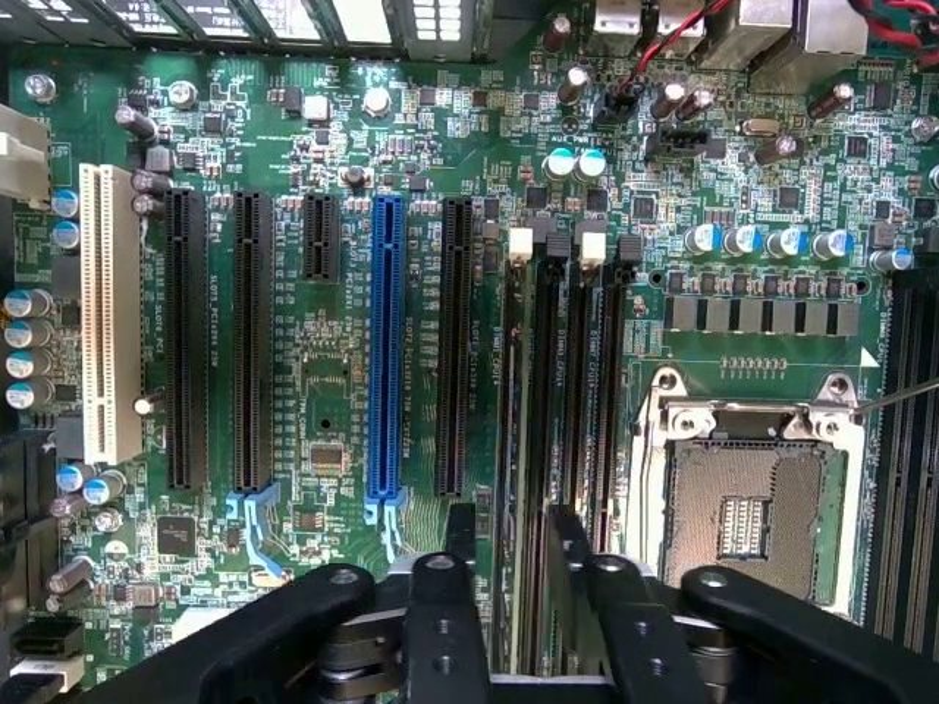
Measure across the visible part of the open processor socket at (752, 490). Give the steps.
Real size ≈ 7.6 cm
Edge pixels: (630, 486), (859, 494)
Size in the image = √((859 − 630)² + (494 − 486)²) = 229 px
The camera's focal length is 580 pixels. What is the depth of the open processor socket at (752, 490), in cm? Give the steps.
Distance from the camera = focal length × real size ÷ size in the image = 580 × 7.6 ÷ 229 = 19.2 cm
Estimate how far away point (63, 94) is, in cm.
17.2
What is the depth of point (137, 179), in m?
0.164
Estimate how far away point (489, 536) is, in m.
0.185
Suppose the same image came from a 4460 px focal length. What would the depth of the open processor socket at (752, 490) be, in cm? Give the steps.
Distance from the camera = focal length × real size ÷ size in the image = 4460 × 7.6 ÷ 229 = 148.0 cm
